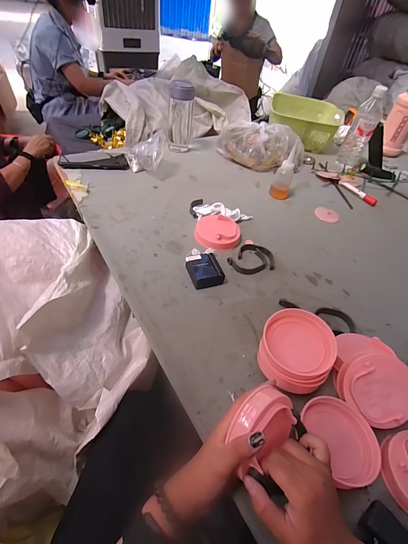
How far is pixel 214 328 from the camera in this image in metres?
0.477

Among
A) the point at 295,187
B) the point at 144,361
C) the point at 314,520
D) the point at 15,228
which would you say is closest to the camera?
the point at 314,520

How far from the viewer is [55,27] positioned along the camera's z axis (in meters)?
1.413

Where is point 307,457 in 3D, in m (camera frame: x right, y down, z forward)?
(0.106, 0.191, 0.303)

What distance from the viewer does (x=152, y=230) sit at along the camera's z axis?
0.621 m

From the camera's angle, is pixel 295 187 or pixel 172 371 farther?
pixel 295 187

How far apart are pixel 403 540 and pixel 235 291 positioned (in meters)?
0.363

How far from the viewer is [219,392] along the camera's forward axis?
15.82 inches

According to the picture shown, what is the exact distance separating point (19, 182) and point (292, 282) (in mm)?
1058

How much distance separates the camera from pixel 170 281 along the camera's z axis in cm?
53.3

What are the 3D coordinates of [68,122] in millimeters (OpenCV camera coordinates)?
(-629, -696, 1362)

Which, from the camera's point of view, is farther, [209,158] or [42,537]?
[209,158]

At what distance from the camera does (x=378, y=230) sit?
0.739m

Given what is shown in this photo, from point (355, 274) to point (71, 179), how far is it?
26.86 inches

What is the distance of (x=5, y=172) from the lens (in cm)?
103.7

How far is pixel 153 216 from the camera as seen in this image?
25.59 inches

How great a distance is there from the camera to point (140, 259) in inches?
22.05

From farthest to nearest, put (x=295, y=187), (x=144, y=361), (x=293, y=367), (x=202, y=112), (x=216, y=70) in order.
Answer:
(x=216, y=70) > (x=202, y=112) > (x=295, y=187) > (x=144, y=361) > (x=293, y=367)

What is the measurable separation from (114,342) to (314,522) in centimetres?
38.2

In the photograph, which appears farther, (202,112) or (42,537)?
(202,112)

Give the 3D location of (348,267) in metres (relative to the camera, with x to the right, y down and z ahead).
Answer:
(0.311, -0.009, 0.632)

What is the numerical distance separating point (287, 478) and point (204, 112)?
1.251 meters

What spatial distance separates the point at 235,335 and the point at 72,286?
0.282 m
